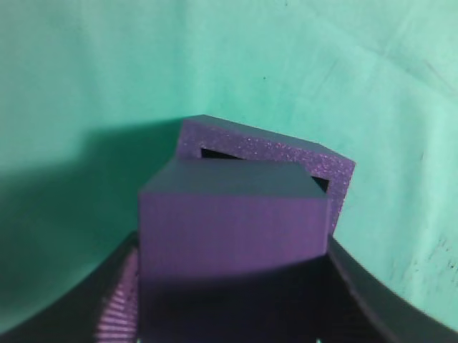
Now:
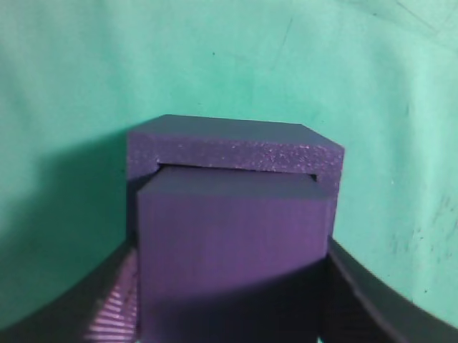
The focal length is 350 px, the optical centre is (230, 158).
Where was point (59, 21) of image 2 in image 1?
[142, 28]
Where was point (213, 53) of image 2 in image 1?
[265, 77]
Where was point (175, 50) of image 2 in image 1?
[233, 69]
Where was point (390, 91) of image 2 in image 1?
[409, 137]
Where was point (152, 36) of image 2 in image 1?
[217, 54]
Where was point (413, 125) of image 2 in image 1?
[425, 170]
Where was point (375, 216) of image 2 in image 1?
[378, 244]
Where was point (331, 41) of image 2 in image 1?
[366, 86]
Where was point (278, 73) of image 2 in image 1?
[316, 104]
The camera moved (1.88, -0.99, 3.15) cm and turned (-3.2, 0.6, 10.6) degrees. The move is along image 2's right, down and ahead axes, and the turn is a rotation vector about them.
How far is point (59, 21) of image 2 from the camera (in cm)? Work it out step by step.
In image 1: (142, 28)
Lens distortion: small
With the camera's turn undone = (142, 28) rotated by (3.2, -0.6, -10.6) degrees = (111, 24)
Disparity in x = 111 - 59 = 52 px
Pixels from centre = 111 - 230 = -119 px
Depth = (focal length * move right - pixels from centre * move ahead) / disparity = (350 * 1.88 - (-119) * 3.15) / 52 = (658 - (-374.85)) / 52 = 1032.85 / 52 = 19.9 cm
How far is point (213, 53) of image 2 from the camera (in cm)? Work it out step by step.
In image 1: (265, 77)
Lens distortion: small
With the camera's turn undone = (265, 77) rotated by (3.2, -0.6, -10.6) degrees = (244, 51)
Disparity in x = 244 - 213 = 31 px
Pixels from centre = 244 - 230 = 14 px
Depth = (focal length * move right - pixels from centre * move ahead) / disparity = (350 * 1.88 - 14 * 3.15) / 31 = (658 - 44.1) / 31 = 613.9 / 31 = 19.8 cm
